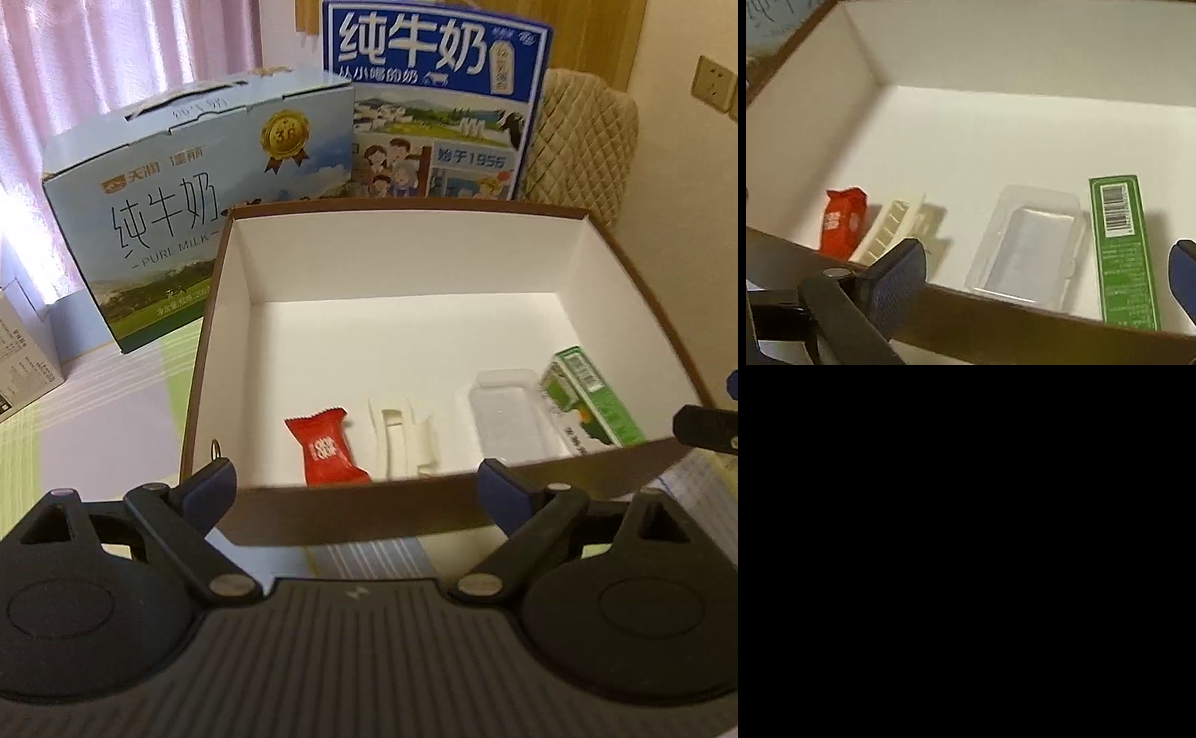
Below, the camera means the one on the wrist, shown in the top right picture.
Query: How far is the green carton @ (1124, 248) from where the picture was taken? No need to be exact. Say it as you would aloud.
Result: twenty-seven centimetres
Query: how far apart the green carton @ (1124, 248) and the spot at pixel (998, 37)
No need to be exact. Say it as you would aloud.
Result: twenty-two centimetres
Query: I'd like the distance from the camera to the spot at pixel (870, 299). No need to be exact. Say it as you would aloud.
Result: ten centimetres
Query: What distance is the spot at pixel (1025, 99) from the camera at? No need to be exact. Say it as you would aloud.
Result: forty-five centimetres
